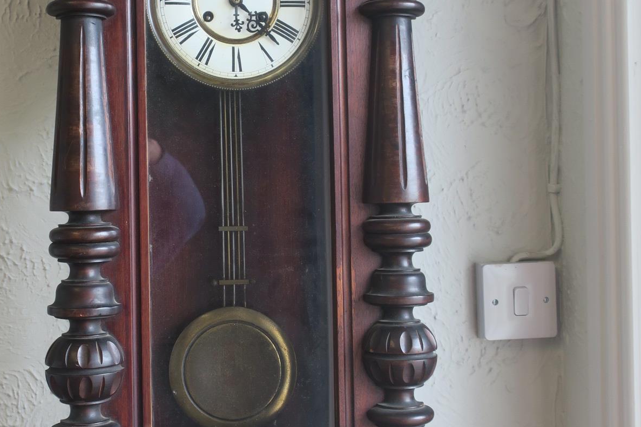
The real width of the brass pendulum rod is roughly 2.3 cm.
